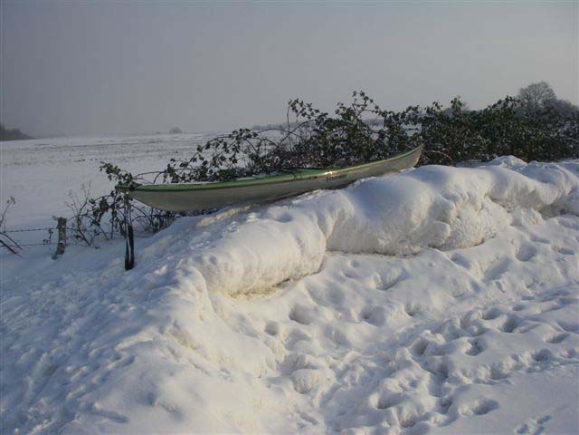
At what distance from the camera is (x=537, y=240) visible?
5633 mm

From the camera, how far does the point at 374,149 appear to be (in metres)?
7.98

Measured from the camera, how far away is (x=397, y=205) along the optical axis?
17.1ft

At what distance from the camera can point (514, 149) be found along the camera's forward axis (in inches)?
362

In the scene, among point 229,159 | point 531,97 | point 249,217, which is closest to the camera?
point 249,217

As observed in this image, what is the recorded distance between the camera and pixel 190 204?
561cm

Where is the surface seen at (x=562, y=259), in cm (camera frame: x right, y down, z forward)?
(296, 46, 533)

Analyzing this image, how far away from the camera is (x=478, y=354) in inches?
142

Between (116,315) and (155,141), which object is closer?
(116,315)

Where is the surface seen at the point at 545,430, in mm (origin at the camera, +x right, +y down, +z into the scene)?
(1431, 1193, 2746)

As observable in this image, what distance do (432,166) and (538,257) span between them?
1559mm

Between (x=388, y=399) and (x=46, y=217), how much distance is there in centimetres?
762

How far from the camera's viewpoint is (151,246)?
5184 mm

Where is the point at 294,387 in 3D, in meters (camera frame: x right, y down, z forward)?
(0.03, 1.16, 3.35)

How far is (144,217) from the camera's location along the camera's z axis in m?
7.29

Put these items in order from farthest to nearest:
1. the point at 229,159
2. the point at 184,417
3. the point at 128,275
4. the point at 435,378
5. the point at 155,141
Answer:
the point at 155,141, the point at 229,159, the point at 128,275, the point at 435,378, the point at 184,417

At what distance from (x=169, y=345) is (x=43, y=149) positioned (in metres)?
30.8

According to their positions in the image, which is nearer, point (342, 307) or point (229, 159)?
point (342, 307)

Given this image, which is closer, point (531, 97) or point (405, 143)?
point (405, 143)

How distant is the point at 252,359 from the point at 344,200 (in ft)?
7.66

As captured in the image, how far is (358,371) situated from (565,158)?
8826mm

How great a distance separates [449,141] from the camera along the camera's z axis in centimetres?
844

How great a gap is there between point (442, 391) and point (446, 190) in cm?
271
